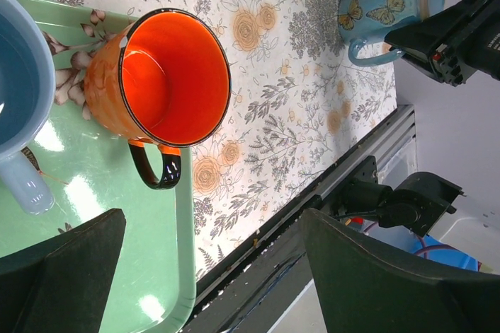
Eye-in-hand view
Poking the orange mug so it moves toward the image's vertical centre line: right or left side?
Left.
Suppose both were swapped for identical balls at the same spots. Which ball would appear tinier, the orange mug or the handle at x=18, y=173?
The orange mug.
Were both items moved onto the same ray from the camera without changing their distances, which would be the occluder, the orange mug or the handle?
The handle.
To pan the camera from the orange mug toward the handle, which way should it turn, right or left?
Left.
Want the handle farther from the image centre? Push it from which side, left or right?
Right.
